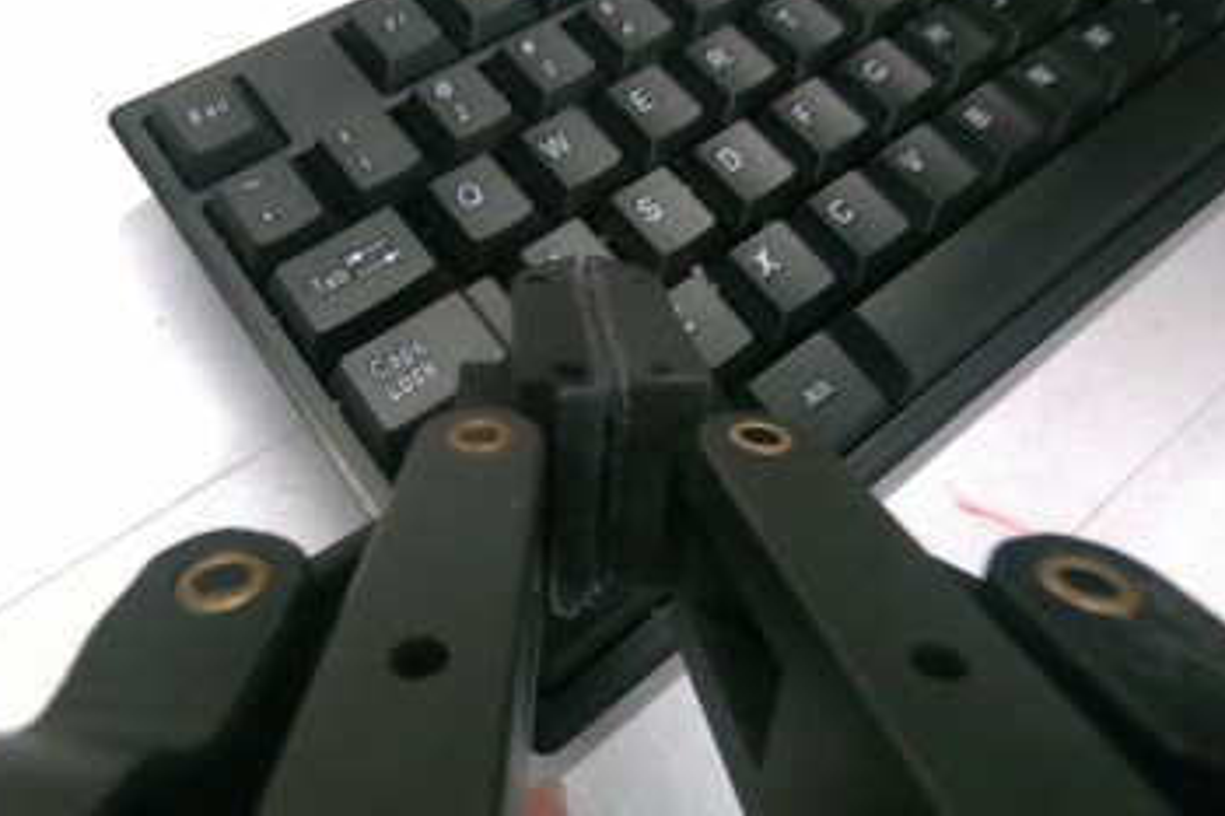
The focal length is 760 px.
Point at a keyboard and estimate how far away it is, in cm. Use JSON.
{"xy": [887, 159], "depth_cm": 13.4}
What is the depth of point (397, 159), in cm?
12.7
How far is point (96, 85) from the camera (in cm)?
15.4
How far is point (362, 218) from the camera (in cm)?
12.6
